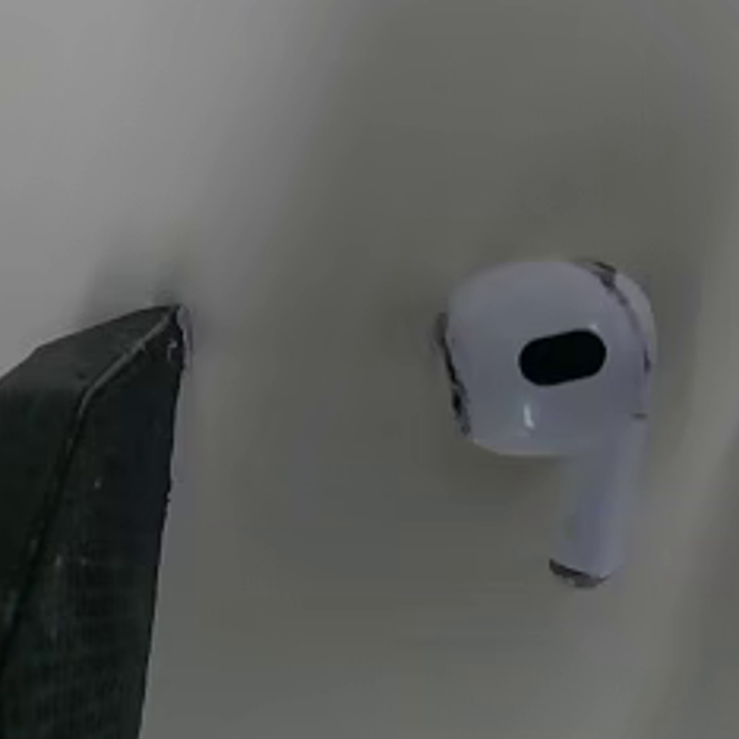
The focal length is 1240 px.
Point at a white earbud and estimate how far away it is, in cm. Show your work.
Pixel: (551, 390)
Opposite edges: (459, 423), (642, 423)
Size in the image = 642 - 459 = 183 px
Physical size: about 1.6 cm
Depth = focal length * physical size / size in the image = 1240 * 1.6 / 183 = 10.8 cm
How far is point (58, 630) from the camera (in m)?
0.068
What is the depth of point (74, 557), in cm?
7.1
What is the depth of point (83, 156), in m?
0.097
